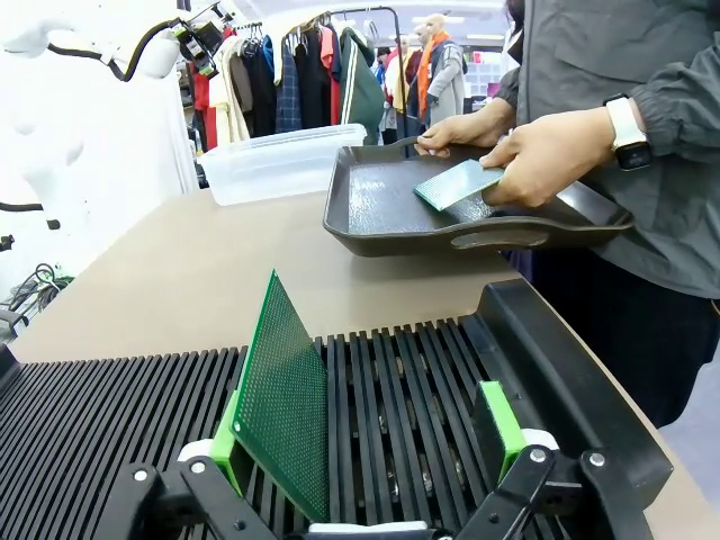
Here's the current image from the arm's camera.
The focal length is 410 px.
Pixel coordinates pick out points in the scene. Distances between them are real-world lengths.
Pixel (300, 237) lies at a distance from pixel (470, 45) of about 888.4 centimeters.
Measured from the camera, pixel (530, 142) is 33.4 centimeters away.
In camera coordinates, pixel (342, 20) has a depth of 176.5 centimeters.
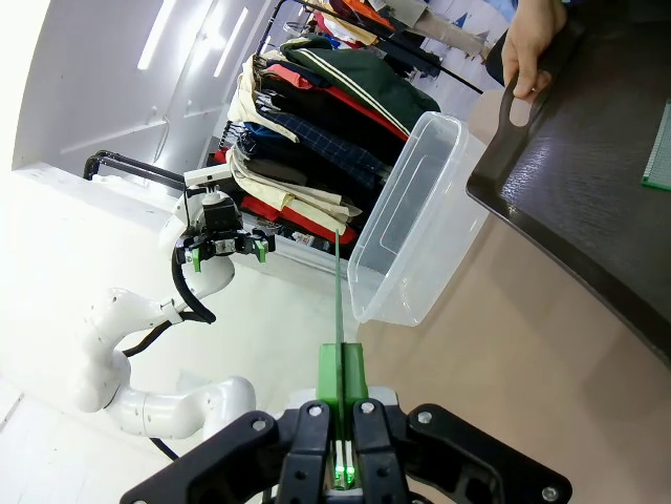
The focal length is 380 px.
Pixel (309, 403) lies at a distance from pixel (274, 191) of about 167.7 centimeters.
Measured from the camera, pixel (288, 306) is 186.7 centimeters away.
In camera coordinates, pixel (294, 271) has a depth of 193.6 centimeters.
